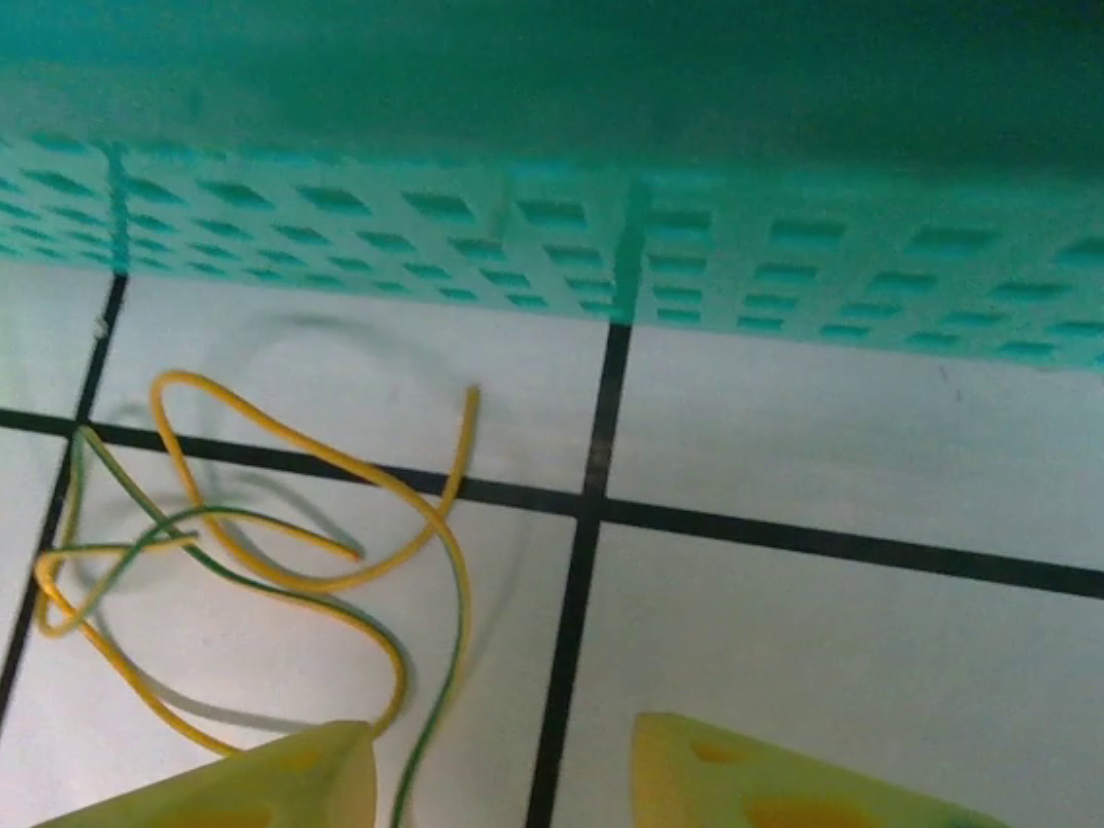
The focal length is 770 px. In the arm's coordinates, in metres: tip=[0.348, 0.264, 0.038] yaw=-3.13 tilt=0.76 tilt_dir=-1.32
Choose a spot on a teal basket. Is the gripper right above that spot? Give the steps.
Teal basket: pixel (861, 174)
Going straight down, the gripper lands at: (535, 745)
Error right in the image: about 0.036 m
Error up in the image: about 0.042 m
Image right, in the arm's axes = (cos(yaw), sin(yaw)) = (cos(-3.13), sin(-3.13)) = (-1.000, -0.012)
Image up, in the arm's axes = (-sin(yaw), cos(yaw)) = (0.012, -1.000)
Move = error right * image right + error up * image up = 0.036 * (-1.000, -0.012) + 0.042 * (0.012, -1.000) = (-0.035, -0.042) m
Goal = tip + move = (0.348, 0.264) + (-0.035, -0.042) = (0.313, 0.222) m
Length of the move = sqrt((-0.035)^2 + (-0.042)^2) = 0.055 m
Lined up (within 0.02 m)? 0.055 >= 0.02, so no
